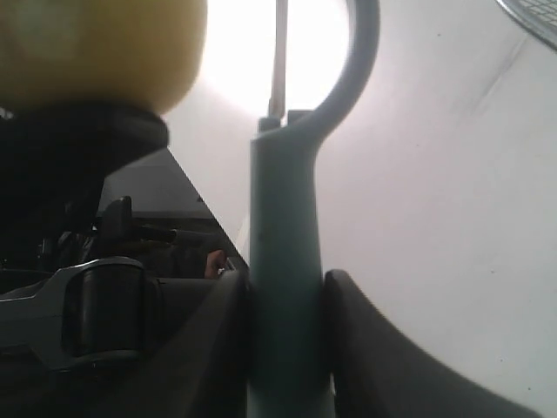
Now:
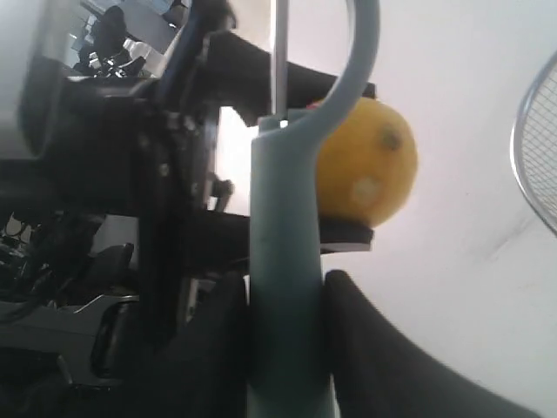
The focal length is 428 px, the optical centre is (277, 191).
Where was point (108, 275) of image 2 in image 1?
[115, 232]
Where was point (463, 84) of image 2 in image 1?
out of view
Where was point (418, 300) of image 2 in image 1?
[402, 185]
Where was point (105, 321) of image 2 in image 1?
[70, 296]
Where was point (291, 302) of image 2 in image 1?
moved
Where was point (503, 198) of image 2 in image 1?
[484, 25]
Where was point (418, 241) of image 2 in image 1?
[391, 113]
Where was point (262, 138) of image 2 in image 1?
moved
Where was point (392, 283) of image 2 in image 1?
[371, 172]
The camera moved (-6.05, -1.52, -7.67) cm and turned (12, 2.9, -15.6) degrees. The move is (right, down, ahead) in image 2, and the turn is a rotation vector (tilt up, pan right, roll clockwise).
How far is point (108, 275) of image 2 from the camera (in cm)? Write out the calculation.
Same point in image 1: (115, 232)
Lens distortion: small
Without the rotation = (115, 232) rotated by (-12, -2.9, 15.6) degrees = (66, 275)
Parallax in x = 66 - 108 = -42 px
Pixels from centre = 66 - 277 = -211 px
Depth = (focal length * move right - pixels from centre * move ahead) / parallax = (428 * (-6.05) - (-211) * (-7.67)) / (-42) = (-2589.4 - 1618.37) / (-42) = -4207.77 / (-42) = 100.2 cm
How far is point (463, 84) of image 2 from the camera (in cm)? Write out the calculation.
Same point in image 1: out of view, so can't triangulate
Depth by eye: about 46.3 cm
